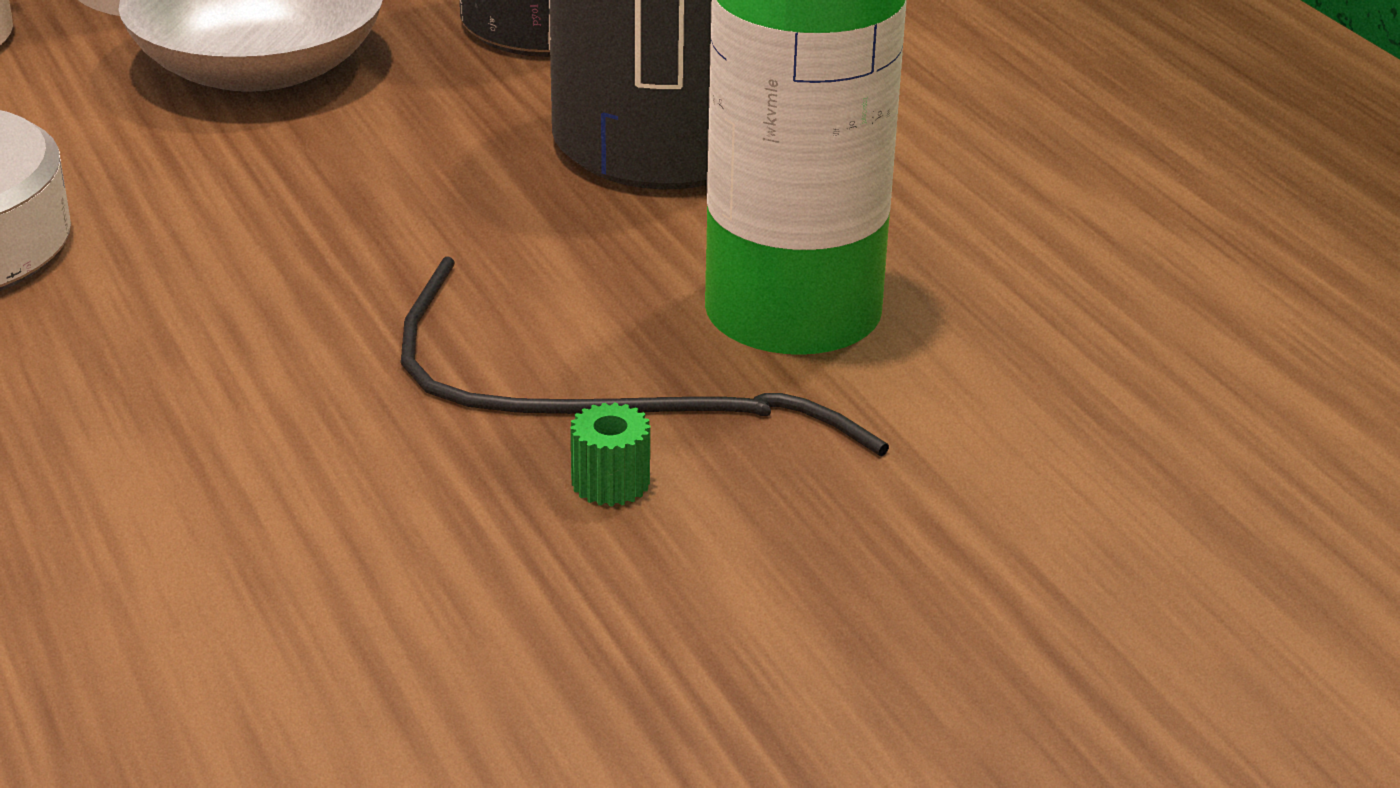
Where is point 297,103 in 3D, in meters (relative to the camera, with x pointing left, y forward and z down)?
(0.157, 0.867, -0.113)

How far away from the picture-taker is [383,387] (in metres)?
0.709

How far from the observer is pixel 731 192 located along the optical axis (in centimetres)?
70.6

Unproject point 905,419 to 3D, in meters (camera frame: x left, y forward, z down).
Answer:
(-0.065, 0.699, 0.008)

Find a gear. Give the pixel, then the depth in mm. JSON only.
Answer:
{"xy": [610, 454], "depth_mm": 649}

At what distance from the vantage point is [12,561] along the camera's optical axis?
63.4 centimetres

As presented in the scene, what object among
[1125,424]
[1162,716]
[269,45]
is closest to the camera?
[1162,716]

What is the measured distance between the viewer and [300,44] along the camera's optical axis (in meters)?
0.901

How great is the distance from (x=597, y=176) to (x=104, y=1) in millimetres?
249

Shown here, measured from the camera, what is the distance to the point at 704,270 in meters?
0.771

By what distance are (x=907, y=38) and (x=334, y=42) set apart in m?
0.238

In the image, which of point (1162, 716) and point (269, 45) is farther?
point (269, 45)

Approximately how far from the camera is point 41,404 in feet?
2.288

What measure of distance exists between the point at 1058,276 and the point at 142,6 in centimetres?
38.2

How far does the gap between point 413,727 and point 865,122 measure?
0.237 m

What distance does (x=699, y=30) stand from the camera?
77.6 centimetres

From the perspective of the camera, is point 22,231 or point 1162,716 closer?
point 1162,716

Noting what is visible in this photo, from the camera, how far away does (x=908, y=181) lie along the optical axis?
0.825 meters
